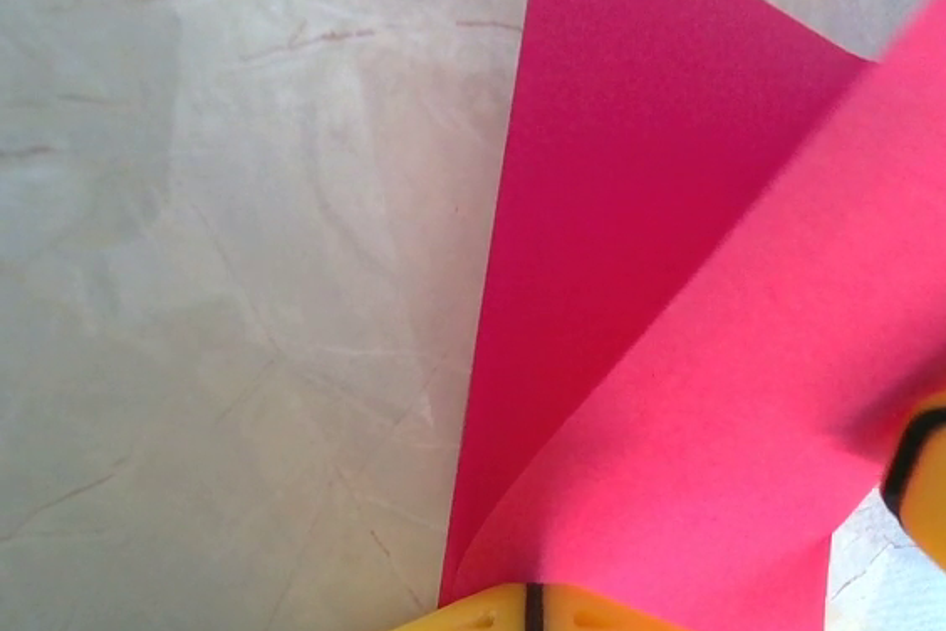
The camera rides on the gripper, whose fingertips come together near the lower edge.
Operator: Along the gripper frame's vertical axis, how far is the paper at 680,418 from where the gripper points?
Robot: up 2.3cm
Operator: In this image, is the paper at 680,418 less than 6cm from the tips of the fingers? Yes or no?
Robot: yes
